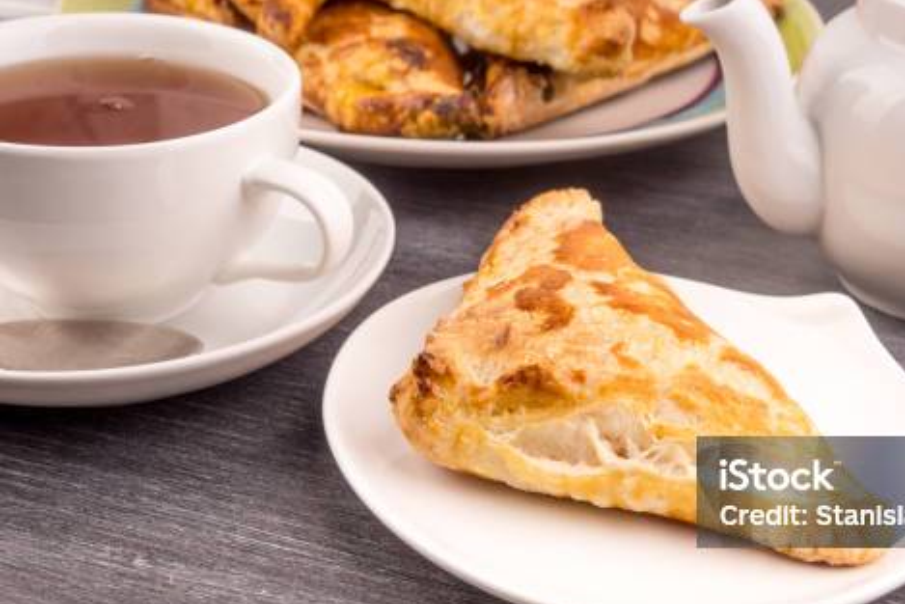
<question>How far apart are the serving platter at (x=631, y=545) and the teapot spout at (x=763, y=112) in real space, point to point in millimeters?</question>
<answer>Roughly 192mm</answer>
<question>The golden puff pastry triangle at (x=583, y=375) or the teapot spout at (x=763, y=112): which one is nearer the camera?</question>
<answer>The golden puff pastry triangle</answer>
